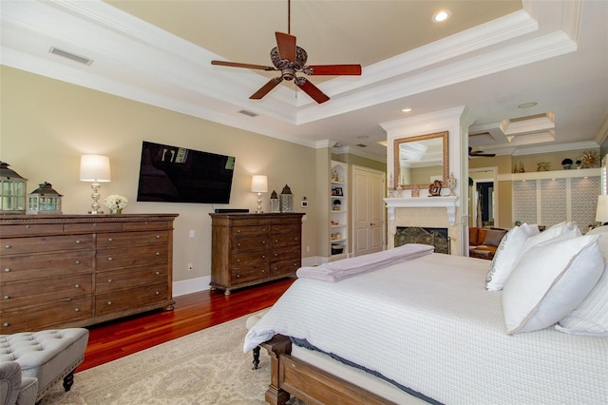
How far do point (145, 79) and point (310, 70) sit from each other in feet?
6.97

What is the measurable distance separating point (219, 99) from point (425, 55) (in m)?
2.68

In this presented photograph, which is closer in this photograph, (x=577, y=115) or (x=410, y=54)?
(x=410, y=54)

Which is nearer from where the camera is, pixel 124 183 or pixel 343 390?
pixel 343 390

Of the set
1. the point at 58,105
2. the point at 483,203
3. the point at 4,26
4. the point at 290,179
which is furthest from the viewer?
the point at 483,203

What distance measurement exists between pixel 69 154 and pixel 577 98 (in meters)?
6.36

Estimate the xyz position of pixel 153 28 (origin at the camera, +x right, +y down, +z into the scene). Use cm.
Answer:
(-159, -185, 310)

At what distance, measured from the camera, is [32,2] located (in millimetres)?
2502

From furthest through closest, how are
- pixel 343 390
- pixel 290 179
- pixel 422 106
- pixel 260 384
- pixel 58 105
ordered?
pixel 290 179 → pixel 422 106 → pixel 58 105 → pixel 260 384 → pixel 343 390

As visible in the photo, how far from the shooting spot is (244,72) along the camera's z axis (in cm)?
404

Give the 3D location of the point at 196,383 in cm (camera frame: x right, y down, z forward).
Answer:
(-76, 127, 206)

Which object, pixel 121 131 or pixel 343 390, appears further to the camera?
pixel 121 131

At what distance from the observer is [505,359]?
45.5 inches

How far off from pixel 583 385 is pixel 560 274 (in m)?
0.38

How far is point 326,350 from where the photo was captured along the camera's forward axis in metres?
1.65

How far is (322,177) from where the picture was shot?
6.47 m

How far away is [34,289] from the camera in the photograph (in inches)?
103

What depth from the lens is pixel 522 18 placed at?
2836mm

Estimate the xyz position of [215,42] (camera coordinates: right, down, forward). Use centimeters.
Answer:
(-102, -184, 337)

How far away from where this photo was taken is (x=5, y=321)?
248 centimetres

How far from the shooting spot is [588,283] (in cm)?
111

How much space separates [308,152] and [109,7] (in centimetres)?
416

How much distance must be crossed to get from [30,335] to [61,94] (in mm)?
2587
